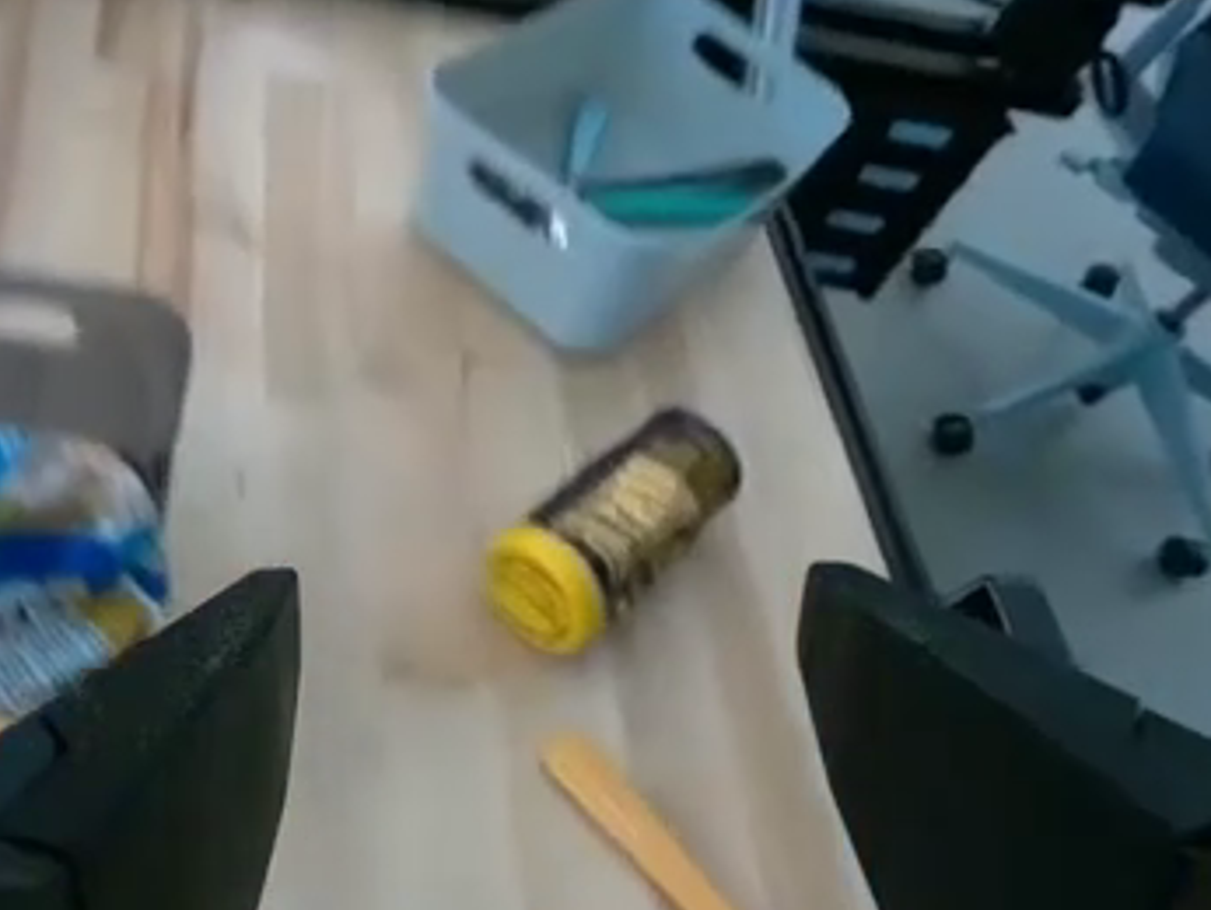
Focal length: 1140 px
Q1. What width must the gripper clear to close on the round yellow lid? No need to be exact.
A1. around 50 mm

